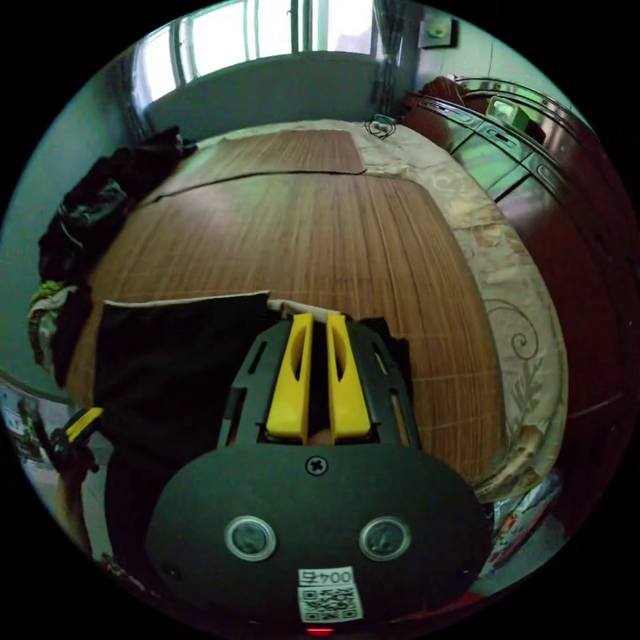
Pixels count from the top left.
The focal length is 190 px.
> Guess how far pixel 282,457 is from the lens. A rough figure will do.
5 cm
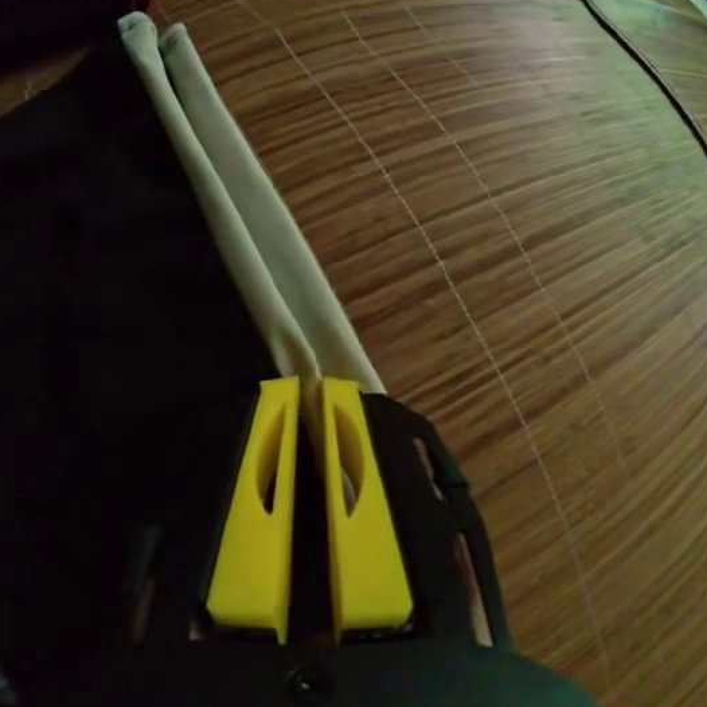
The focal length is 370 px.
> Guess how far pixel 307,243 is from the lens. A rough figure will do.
19 cm
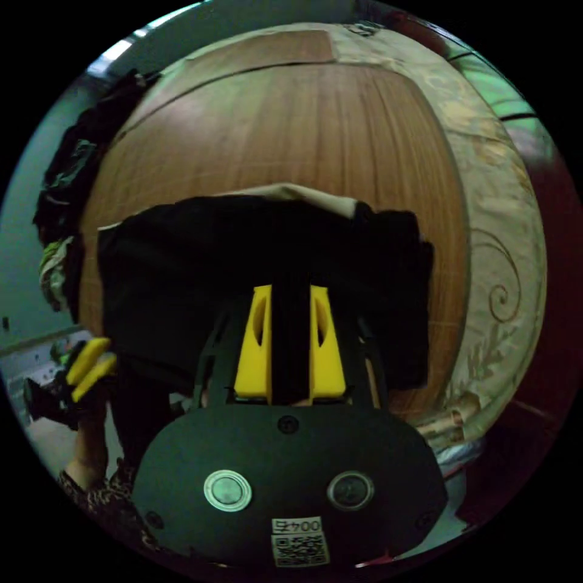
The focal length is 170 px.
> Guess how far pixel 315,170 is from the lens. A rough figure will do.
17 cm
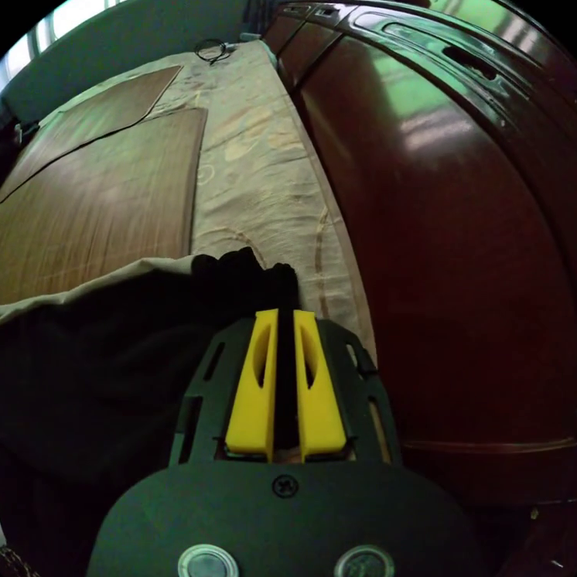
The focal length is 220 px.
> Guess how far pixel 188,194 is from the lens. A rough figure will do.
29 cm
